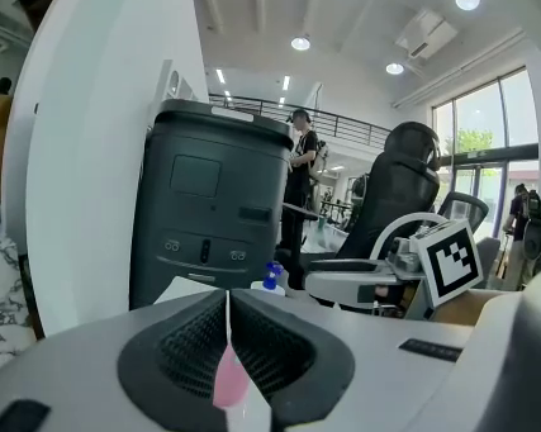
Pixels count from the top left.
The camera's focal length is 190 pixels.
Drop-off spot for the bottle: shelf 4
Input: Give the depth of the spot at (229, 375) relative to the camera. (in meters)
Output: 0.270 metres
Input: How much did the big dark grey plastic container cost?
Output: I can't tell its price from the photo.
Input: what is distance of the surface at (120, 60) to the camera
(in meters)
Output: 0.255 metres
Input: What's the depth of the surface at (185, 328) in this frame, in meters?
Output: 0.066 metres
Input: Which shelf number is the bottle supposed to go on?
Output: The bottle is supposed to go on shelf 4.
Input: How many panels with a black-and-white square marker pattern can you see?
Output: There is one panel with a black-and-white marker pattern.
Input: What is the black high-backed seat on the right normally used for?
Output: It is normally used for sitting on.
Input: Is it the case that the surface at (343, 145) lies farther from the camera than the surface at (137, 252)?
Output: yes
